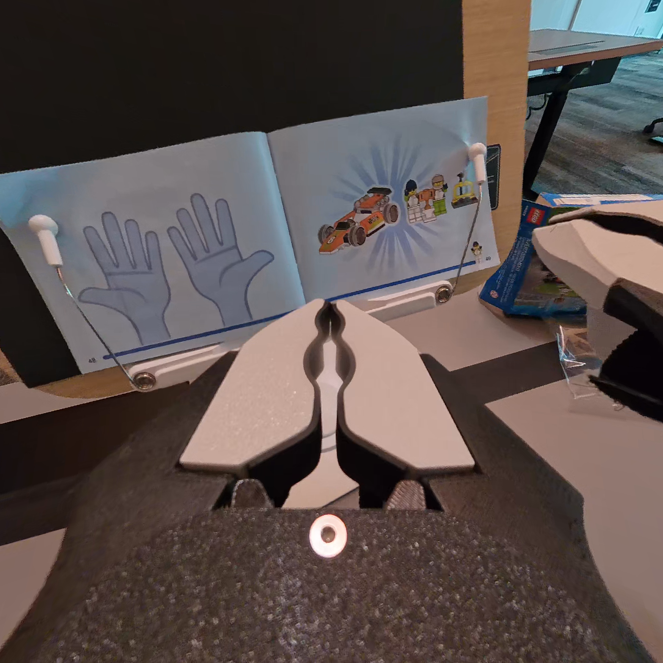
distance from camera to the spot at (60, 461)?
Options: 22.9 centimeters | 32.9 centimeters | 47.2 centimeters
32.9 centimeters
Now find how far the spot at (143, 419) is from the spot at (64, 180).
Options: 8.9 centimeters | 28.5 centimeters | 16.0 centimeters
28.5 centimeters
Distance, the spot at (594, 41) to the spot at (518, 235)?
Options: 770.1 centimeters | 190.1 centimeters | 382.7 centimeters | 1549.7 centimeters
190.1 centimeters
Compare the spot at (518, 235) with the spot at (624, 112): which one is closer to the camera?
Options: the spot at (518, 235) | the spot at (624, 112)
the spot at (518, 235)
